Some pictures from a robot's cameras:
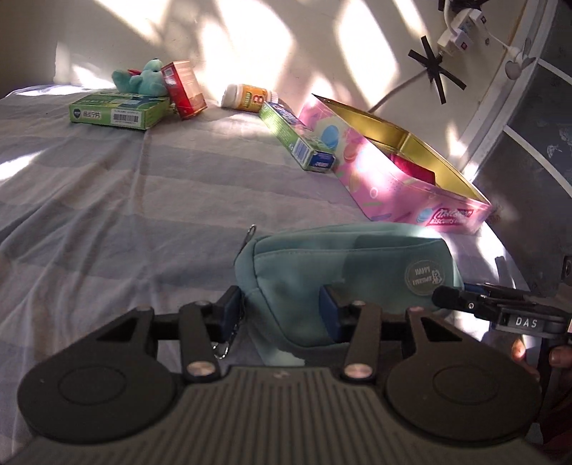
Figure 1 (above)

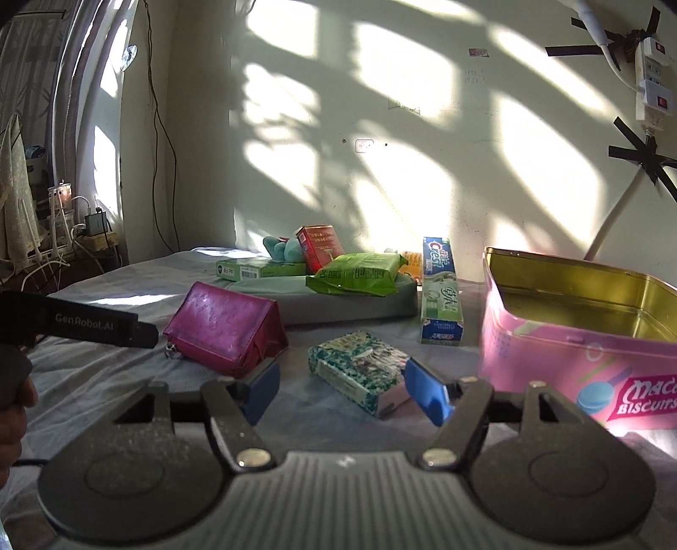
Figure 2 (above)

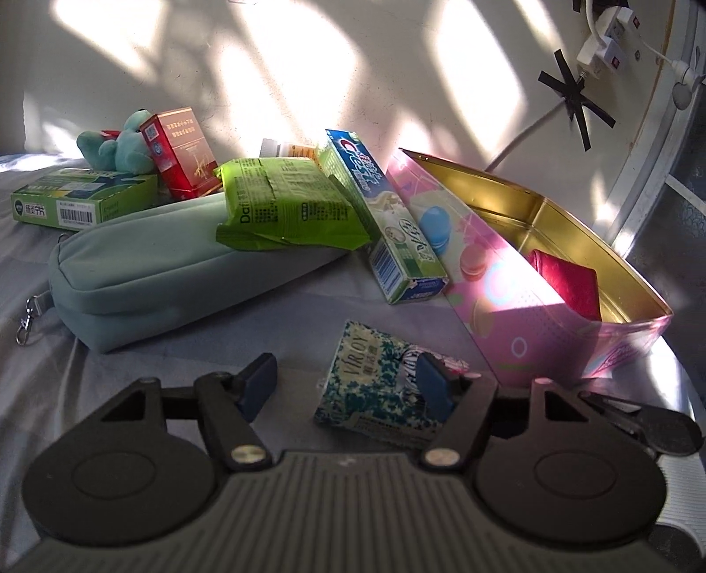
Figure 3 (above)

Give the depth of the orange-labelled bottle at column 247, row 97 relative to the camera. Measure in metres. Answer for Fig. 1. 0.441 m
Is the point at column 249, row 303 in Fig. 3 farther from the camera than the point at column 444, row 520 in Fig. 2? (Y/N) Y
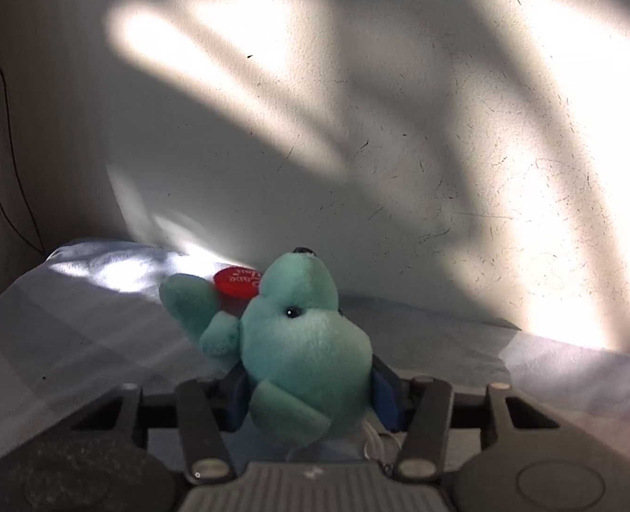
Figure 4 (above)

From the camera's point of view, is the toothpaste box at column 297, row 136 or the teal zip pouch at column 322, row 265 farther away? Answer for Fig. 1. the toothpaste box
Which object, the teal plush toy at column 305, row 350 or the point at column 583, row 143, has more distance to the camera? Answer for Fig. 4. the point at column 583, row 143
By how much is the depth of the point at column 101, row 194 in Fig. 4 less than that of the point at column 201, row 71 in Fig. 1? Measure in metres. 0.119 m
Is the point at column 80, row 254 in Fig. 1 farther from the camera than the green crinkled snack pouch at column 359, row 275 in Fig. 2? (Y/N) N
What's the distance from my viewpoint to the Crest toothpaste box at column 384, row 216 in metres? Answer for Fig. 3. 0.250 m
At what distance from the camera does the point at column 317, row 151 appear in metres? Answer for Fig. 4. 0.201 m
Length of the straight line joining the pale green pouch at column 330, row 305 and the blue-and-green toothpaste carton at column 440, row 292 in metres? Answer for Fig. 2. 0.114 m
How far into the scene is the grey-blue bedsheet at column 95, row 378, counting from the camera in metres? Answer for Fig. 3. 0.124 m
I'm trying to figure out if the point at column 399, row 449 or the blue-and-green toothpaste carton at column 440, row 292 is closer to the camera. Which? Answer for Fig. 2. the point at column 399, row 449
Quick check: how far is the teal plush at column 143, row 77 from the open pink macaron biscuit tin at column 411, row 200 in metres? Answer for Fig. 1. 0.406 m
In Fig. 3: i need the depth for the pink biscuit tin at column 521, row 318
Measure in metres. 0.186 m
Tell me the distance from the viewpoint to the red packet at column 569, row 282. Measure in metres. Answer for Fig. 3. 0.269 m
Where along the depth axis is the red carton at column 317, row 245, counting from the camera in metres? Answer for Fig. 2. 0.444 m
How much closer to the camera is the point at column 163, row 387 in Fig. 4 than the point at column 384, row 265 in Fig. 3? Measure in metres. 0.068 m
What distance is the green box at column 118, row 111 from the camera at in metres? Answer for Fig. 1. 0.259 m
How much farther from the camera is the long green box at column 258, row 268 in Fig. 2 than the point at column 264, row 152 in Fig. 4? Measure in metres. 0.178 m
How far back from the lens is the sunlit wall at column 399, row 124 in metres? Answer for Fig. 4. 0.173 m
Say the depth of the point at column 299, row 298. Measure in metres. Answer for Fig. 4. 0.114 m
